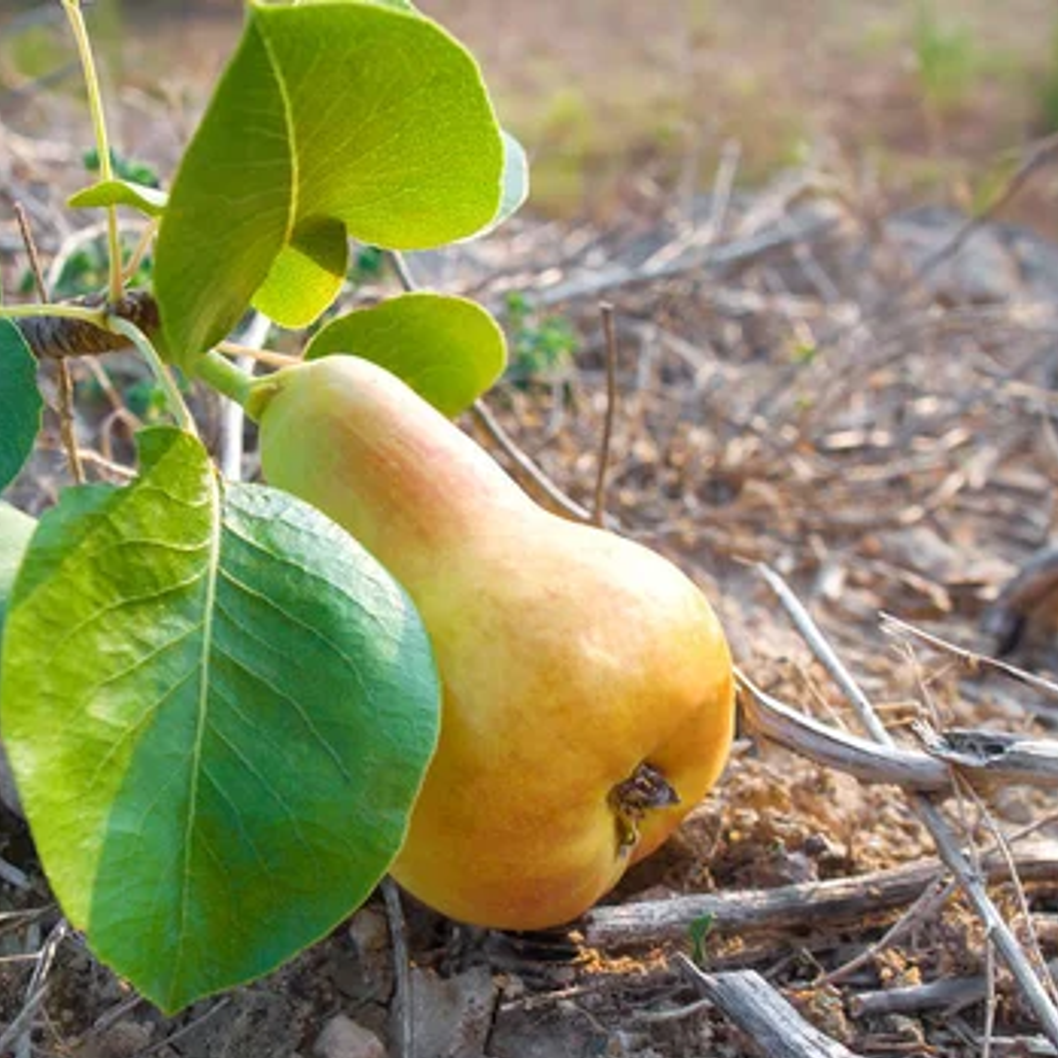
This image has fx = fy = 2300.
the green leaf located at (208, 722), width Around 59 millimetres across.
Ignore everything else; how wide is the ripe pear located at (512, 655)? Maybe 60 millimetres.
Check the length of the ripe pear located at (512, 655). 87 millimetres or so.
Is the twig located at (895, 886) or the green leaf located at (208, 722) the nearer one? The closer one is the green leaf.
